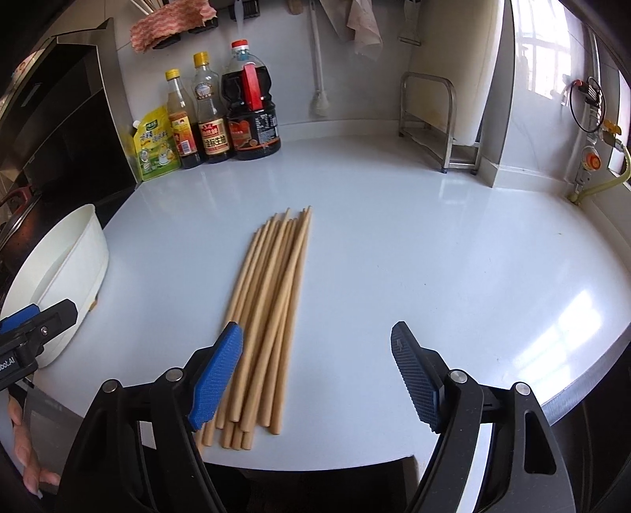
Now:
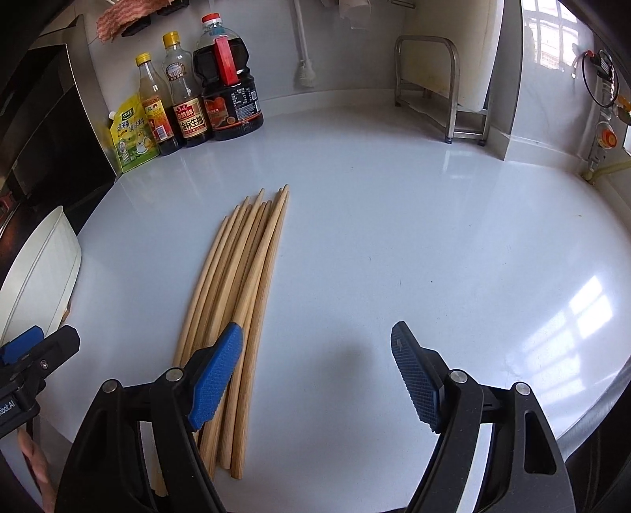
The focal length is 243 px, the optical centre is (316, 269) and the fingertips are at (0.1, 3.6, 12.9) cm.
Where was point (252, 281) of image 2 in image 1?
[287, 284]
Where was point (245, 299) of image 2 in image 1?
[282, 298]
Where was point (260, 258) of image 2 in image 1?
[292, 266]
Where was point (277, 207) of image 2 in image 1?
[303, 224]
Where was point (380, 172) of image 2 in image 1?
[385, 198]
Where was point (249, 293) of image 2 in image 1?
[285, 294]
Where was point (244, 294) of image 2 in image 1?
[281, 294]
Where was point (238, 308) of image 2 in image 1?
[274, 309]
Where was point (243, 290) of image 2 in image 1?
[280, 291]
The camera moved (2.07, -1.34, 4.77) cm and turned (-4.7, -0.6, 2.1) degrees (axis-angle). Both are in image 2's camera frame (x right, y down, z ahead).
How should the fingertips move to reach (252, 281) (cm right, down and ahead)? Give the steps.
Same point in image 1: (287, 284)
Lens distortion: small
Corrected for the turn = (287, 284) rotated by (4.7, 0.6, -2.1) degrees = (290, 265)
Disparity in x = 290 - 252 = 38 px
Pixels from centre = 290 - 316 = -26 px
Depth = (focal length * move right - pixels from centre * move ahead) / disparity = (243 * 2.07 - (-26) * 4.77) / 38 = (503.01 - (-124.02)) / 38 = 627.03 / 38 = 16.5 cm
Right of the camera ~ -4.5 cm
Down from the camera ~ 0.8 cm
From the fingertips = (right, down, depth) - fingertips = (-4.5, 0.8, 16.5) - (0.1, 3.6, 12.9) = (-4.6, -2.8, 3.6) cm
Between the fingers? no
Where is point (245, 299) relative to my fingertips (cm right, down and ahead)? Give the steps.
Same point in image 1: (282, 298)
Lens distortion: too large to triangulate
Estimated depth ~ 15.0 cm
Right of the camera ~ -4.6 cm
Down from the camera ~ 1.9 cm
From the fingertips = (right, down, depth) - fingertips = (-4.6, 1.9, 15.0) - (0.1, 3.6, 12.9) = (-4.7, -1.7, 2.1) cm
Between the fingers? no
